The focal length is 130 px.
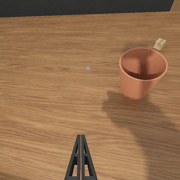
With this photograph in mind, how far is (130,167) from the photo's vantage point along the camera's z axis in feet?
0.852

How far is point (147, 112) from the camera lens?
31.4 centimetres

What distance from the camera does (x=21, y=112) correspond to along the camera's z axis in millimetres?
342

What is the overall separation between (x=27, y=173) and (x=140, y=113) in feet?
0.924

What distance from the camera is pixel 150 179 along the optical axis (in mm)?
247

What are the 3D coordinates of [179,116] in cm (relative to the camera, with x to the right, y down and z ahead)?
(19.9, 5.9, 30.4)

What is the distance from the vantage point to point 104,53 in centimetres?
43.2

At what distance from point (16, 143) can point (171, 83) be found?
417 mm

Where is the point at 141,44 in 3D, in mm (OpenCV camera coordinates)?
(168, -150, 438)

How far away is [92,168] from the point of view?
0.092 metres

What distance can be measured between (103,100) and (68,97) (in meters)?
0.096

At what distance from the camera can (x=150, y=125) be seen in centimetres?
29.9

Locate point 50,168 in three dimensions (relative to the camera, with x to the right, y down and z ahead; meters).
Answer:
(-0.082, 0.164, 0.268)

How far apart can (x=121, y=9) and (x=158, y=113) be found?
58.1 centimetres

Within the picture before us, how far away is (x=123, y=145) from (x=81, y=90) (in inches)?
6.74

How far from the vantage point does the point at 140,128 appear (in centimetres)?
29.7

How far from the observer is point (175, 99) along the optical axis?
327 millimetres
